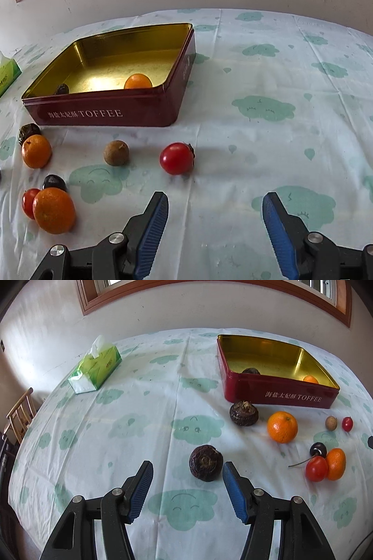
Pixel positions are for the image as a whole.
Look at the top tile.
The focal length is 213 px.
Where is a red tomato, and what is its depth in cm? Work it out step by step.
Position in the image: (176, 158)
Edge pixels: (159, 160), (194, 158)
Apparent size = sqrt((194 - 159)**2 + (160 - 158)**2) = 35 px
Physical size ~ 3.1 cm
Distance = focal length * physical size / apparent size = 213 * 3.1 / 35 = 18.9 cm
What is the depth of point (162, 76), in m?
0.284
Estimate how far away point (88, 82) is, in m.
0.292
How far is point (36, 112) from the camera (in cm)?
21.6
